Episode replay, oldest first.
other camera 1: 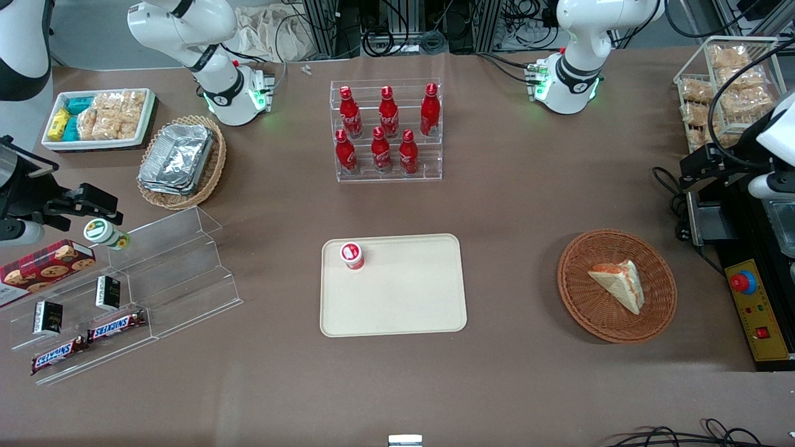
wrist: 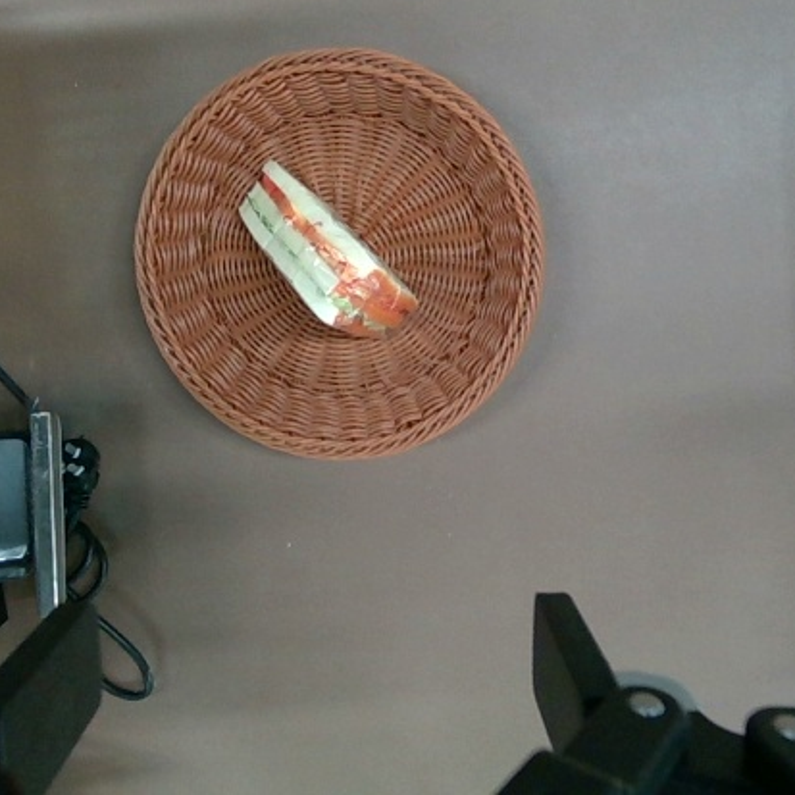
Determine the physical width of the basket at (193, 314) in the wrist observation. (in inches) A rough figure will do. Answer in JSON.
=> {"value_in": 12}
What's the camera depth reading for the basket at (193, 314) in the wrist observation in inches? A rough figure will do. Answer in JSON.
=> {"value_in": 22}
